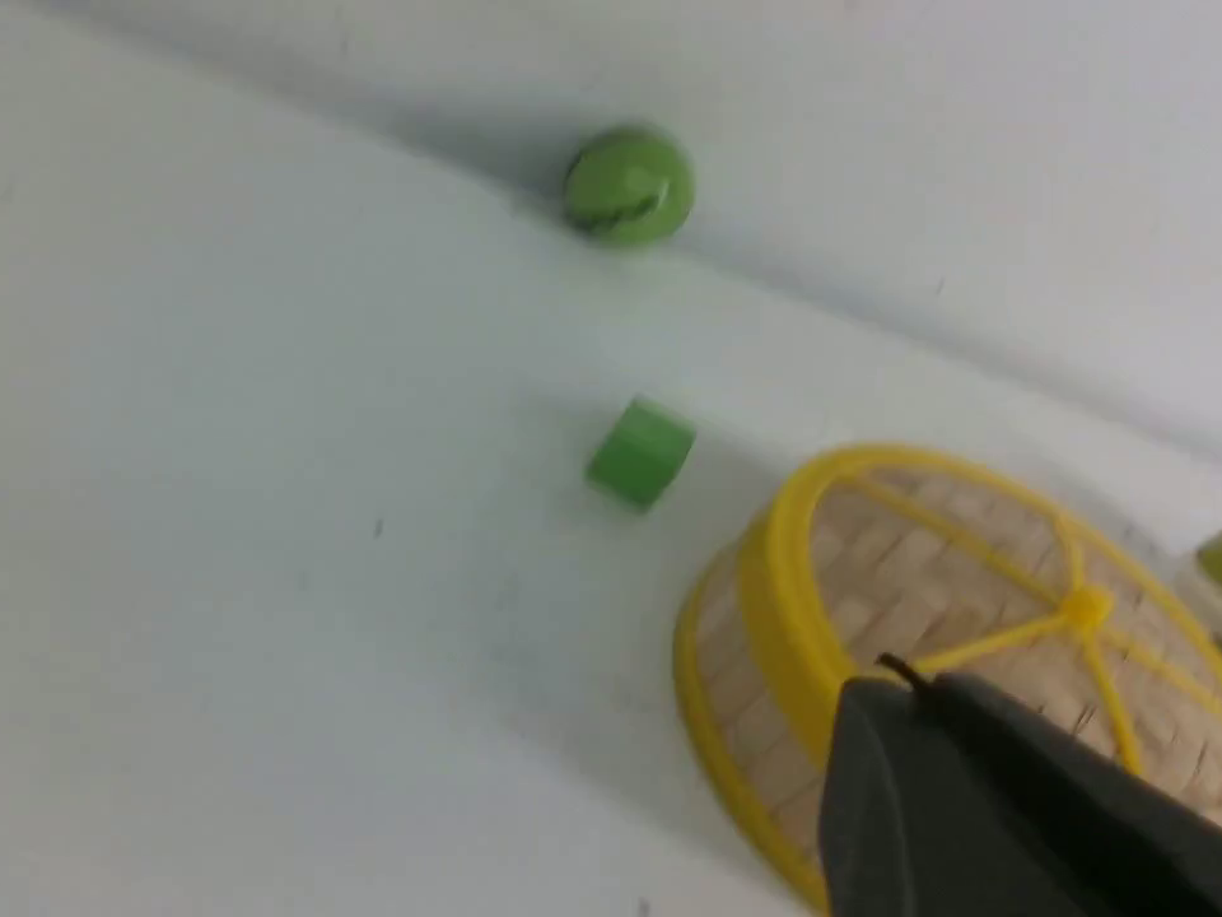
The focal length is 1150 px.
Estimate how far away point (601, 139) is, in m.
0.708
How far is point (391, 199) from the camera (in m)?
0.719
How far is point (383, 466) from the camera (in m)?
0.545
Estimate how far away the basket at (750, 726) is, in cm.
48.0
